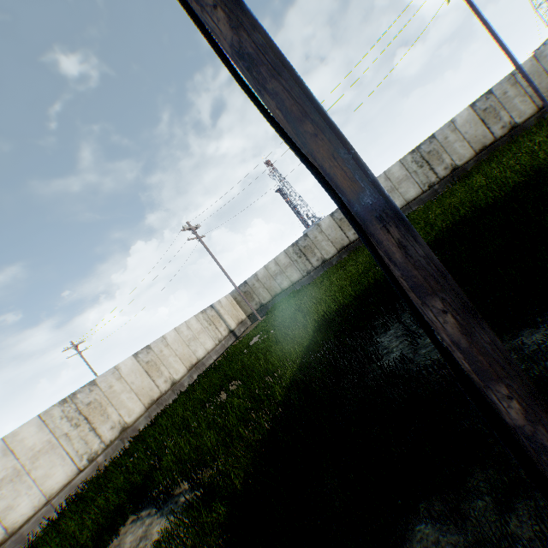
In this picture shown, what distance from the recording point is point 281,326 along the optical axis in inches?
554

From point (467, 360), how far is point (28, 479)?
1513 cm

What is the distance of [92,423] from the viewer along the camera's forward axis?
1256 cm

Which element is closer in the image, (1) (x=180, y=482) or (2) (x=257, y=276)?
(1) (x=180, y=482)

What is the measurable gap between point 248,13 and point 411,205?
2154cm

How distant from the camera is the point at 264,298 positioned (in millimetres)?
25641

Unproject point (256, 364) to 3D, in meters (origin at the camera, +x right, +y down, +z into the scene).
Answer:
(-0.66, 3.41, 10.34)

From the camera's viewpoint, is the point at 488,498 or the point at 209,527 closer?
the point at 488,498

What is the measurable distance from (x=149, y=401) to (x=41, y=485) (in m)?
5.22

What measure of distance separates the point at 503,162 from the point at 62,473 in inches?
873

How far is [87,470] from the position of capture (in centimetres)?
1148

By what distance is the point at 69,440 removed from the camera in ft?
38.1

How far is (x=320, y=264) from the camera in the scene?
2316 cm

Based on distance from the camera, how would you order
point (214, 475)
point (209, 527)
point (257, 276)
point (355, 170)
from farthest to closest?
point (257, 276), point (214, 475), point (209, 527), point (355, 170)

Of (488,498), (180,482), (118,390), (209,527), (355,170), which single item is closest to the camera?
(355,170)

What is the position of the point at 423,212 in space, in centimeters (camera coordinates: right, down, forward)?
(846, -347, 1552)

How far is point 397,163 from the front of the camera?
64.5 feet

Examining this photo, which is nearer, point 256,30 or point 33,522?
point 256,30

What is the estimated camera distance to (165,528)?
4.72 metres

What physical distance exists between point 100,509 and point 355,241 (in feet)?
66.7

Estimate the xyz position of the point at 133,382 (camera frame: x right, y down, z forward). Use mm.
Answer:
(-7703, 5924, 14984)

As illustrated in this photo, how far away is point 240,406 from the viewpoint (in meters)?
6.79

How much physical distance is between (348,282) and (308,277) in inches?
488
